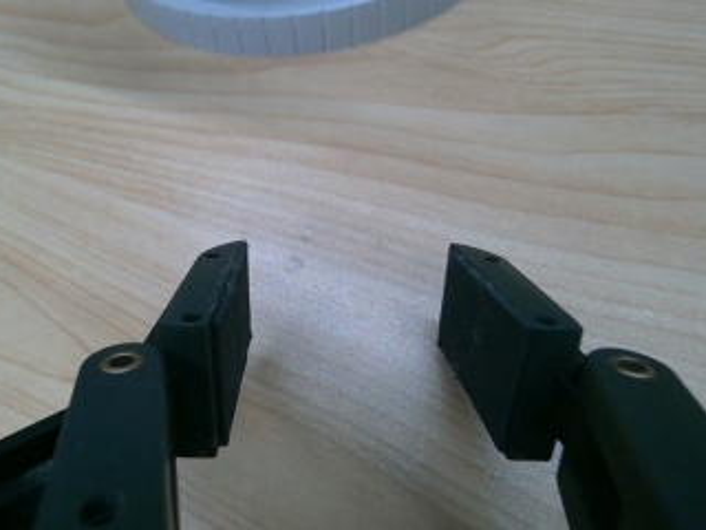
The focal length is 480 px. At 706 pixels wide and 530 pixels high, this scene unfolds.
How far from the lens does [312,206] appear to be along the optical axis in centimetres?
13.5

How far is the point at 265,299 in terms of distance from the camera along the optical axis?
120mm

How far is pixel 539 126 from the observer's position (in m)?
0.15

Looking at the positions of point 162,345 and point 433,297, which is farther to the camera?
point 433,297

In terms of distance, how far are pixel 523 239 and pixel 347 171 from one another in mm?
52

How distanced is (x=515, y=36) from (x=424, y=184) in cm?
7.6

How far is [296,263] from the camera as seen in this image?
0.12 m

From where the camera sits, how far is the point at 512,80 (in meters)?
0.16

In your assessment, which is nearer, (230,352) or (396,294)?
(230,352)

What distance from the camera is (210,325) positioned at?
70 mm

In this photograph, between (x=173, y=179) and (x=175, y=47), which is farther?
(x=175, y=47)

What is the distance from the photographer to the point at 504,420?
77 millimetres

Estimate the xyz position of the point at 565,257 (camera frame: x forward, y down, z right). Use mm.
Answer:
(125, -2, 53)

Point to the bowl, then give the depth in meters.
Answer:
(283,23), 0.163 meters

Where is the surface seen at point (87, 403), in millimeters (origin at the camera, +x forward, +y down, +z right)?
(57, 17, -33)

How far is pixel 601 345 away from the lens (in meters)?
0.11

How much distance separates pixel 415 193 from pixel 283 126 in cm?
4.9
